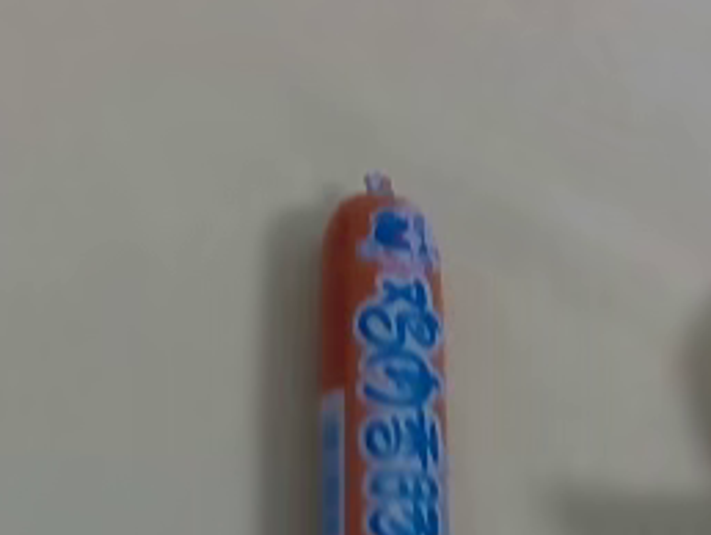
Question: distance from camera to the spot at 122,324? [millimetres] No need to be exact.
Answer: About 391 mm.

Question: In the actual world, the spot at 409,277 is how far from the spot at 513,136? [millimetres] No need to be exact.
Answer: About 64 mm.

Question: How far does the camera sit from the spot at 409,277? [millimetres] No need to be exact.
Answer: About 374 mm.

